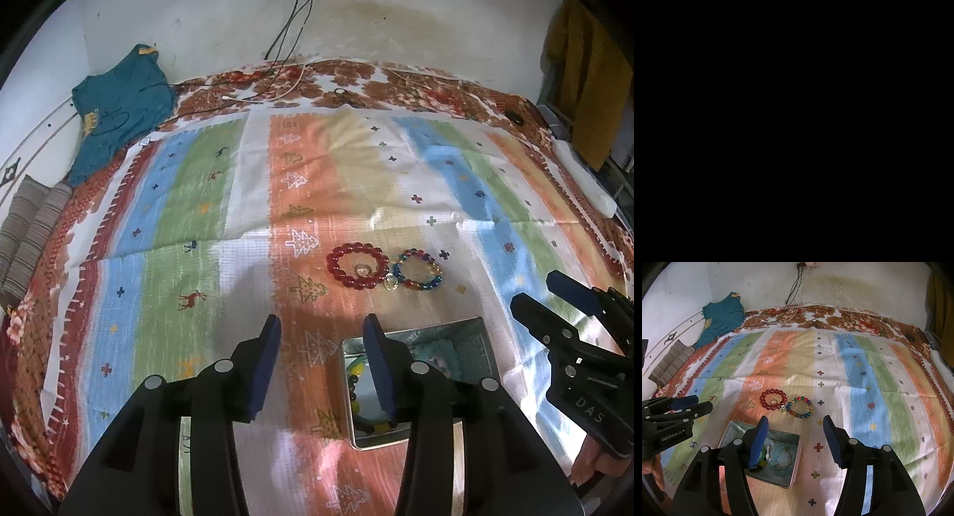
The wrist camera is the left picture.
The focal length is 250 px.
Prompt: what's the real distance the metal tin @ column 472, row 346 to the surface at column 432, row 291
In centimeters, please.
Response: 9.4 cm

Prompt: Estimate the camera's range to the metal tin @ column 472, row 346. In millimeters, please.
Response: 195 mm

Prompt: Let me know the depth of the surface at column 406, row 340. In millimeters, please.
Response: 207 mm

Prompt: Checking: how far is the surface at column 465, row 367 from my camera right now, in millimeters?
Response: 202 mm

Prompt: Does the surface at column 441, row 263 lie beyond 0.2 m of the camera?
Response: yes

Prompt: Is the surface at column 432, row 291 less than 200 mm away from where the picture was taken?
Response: no

